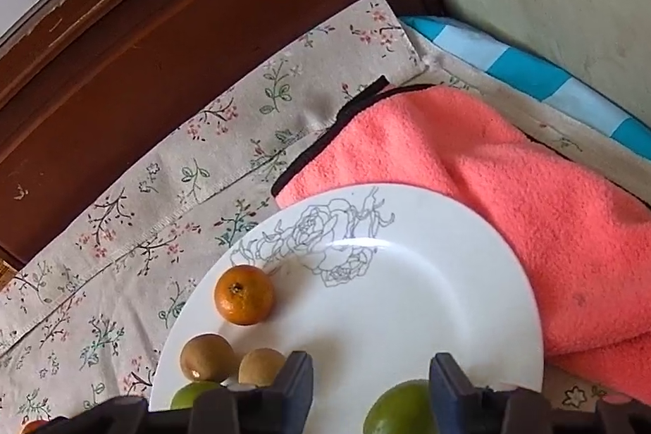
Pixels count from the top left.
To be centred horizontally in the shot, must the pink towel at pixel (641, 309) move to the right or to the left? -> left
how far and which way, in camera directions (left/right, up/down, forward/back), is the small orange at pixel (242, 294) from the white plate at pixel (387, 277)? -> 0.072 metres left, 0.009 metres down and 0.005 metres forward
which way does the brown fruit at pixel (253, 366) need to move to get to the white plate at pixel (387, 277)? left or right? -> right
